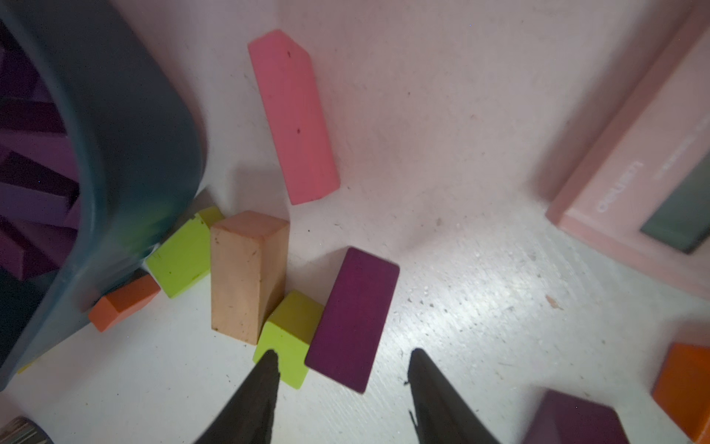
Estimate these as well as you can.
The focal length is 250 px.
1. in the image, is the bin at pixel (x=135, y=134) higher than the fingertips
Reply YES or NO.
YES.
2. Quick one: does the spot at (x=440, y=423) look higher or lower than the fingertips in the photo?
Lower.
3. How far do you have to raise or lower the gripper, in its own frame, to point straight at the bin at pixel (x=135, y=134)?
7.3 cm up.
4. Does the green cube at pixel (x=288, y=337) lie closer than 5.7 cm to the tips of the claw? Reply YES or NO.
YES.
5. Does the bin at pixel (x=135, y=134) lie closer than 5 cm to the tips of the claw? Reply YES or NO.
NO.
